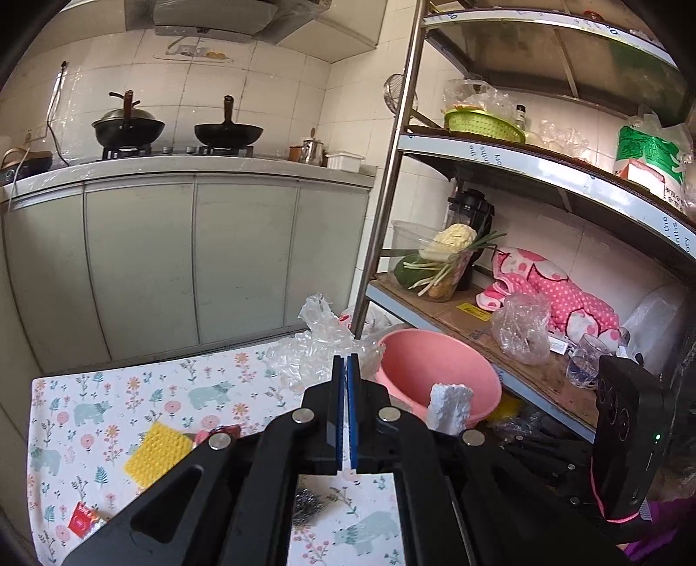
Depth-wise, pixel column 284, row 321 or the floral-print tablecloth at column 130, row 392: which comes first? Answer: the floral-print tablecloth at column 130, row 392
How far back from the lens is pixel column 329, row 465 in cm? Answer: I'd say 6.6 centimetres.
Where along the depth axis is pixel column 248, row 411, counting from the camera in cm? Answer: Its depth is about 30.5 centimetres.
